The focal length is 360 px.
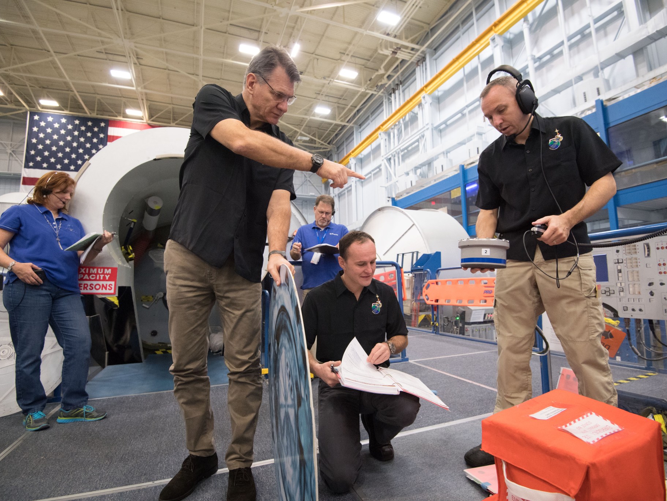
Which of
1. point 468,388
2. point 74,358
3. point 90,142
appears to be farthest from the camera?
point 90,142

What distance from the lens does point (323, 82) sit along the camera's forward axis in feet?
39.6

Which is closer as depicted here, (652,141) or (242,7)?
(652,141)

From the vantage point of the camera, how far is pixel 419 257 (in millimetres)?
6620

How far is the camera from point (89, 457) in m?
1.75

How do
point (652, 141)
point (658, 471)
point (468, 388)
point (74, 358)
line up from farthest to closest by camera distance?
point (652, 141)
point (468, 388)
point (74, 358)
point (658, 471)

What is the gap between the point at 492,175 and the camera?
1632 millimetres

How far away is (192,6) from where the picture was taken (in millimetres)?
9203

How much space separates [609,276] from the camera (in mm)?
2669

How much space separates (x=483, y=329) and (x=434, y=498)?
398cm

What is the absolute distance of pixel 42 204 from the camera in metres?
2.24

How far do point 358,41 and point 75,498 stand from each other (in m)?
11.4

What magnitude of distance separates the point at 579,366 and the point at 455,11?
10.2m

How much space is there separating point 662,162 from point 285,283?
6333 millimetres

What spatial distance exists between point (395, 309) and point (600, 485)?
107 centimetres

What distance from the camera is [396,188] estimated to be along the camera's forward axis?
11.2 meters

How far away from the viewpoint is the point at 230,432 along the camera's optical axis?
6.65ft

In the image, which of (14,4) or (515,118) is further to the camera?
(14,4)

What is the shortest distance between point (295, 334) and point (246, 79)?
106 centimetres

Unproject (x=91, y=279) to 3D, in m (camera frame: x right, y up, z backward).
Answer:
(-1.56, -0.19, -2.34)

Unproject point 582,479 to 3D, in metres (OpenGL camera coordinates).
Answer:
(0.52, -0.48, -0.74)

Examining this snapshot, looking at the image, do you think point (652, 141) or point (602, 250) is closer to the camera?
point (602, 250)

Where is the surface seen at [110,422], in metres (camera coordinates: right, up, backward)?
(-1.36, -1.05, -2.20)
